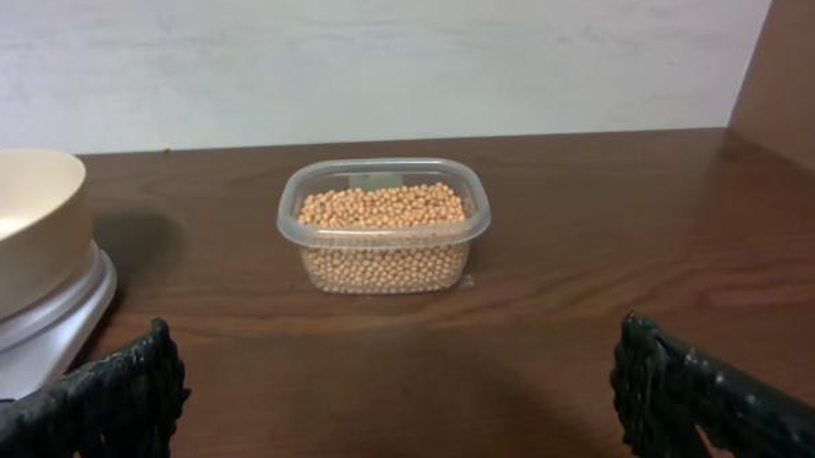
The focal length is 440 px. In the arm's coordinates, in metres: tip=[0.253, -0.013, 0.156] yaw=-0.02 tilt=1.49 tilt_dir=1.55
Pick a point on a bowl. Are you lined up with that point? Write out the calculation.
Bowl: at (23, 208)
Where the gripper would land if lowered straight down: below the picture
Error right in the picture ≈ -0.300 m
Error up in the picture ≈ 0.240 m
Picture right, in the arm's axes = (cos(yaw), sin(yaw)) = (cos(-0.02), sin(-0.02)) = (1.000, -0.020)
Picture up, in the arm's axes = (-sin(yaw), cos(yaw)) = (0.020, 1.000)
Move = error right * picture right + error up * picture up = -0.300 * (1.000, -0.020) + 0.240 * (0.020, 1.000) = (-0.295, 0.246) m
New position = tip + move = (0.253, -0.013) + (-0.295, 0.246) = (-0.042, 0.233) m
Length of the move = sqrt((-0.295)^2 + 0.246^2) = 0.384 m
Lined up (within 0.02 m)? 0.384 >= 0.02, so no
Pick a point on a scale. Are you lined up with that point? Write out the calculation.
Scale: at (18, 354)
Where the gripper would land if lowered straight down: below the picture
Error right in the picture ≈ -0.241 m
Error up in the picture ≈ 0.129 m
Picture right, in the arm's axes = (cos(yaw), sin(yaw)) = (cos(-0.02), sin(-0.02)) = (1.000, -0.020)
Picture up, in the arm's axes = (-sin(yaw), cos(yaw)) = (0.020, 1.000)
Move = error right * picture right + error up * picture up = -0.241 * (1.000, -0.020) + 0.129 * (0.020, 1.000) = (-0.238, 0.134) m
New position = tip + move = (0.253, -0.013) + (-0.238, 0.134) = (0.015, 0.121) m
Length of the move = sqrt((-0.238)^2 + 0.134^2) = 0.273 m
Lined up (within 0.02 m)? 0.273 >= 0.02, so no
